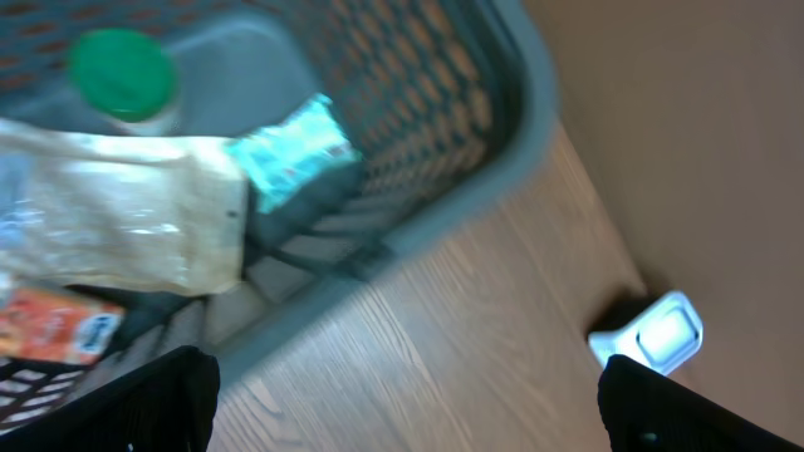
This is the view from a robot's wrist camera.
- up or down in the cam view to aim at the green-lidded jar
- Up.
- Under 60 centimeters from my fingertips to the small teal foil-wrapped packet near column 292, row 150?
- Yes.
- Am I, at my fingertips, closer than 10 centimeters to the grey plastic lattice basket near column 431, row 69?
- No.
- How much lateral travel brings the tool tip in line with the green-lidded jar?
- 21.3 centimeters left.
